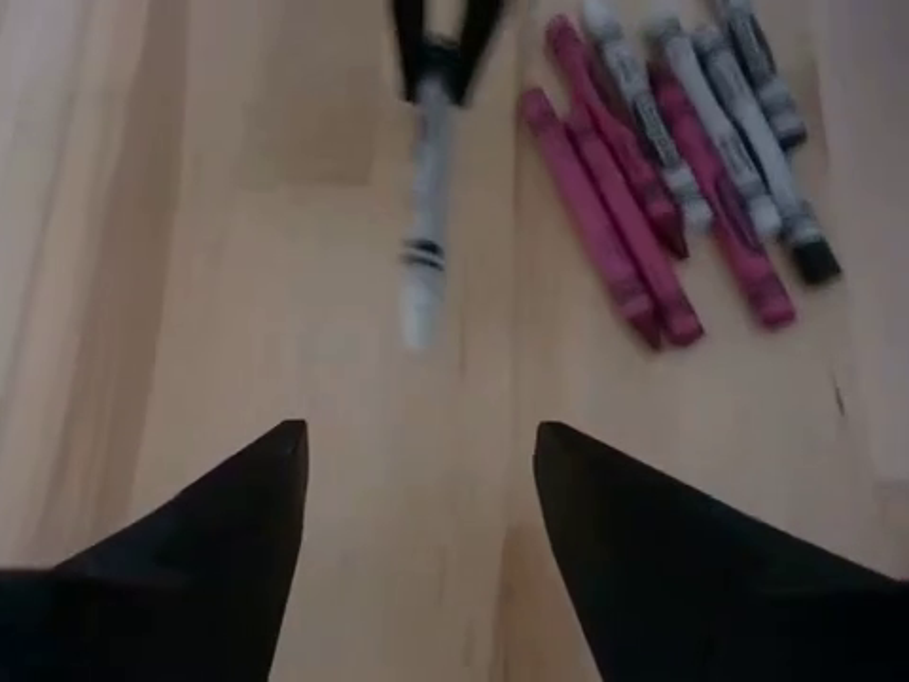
If the camera pans left, will the pink crayon near (766,292) drift toward the middle of the frame? no
Taking image rows numbered from the top, is the row of the pink crayon near (766,292) minus the row of the pinkish-red crayon near (570,53) positive or negative? positive
If I push the pink crayon near (766,292) from its right side, will it move toward the centre or away from the centre of the photo? toward the centre
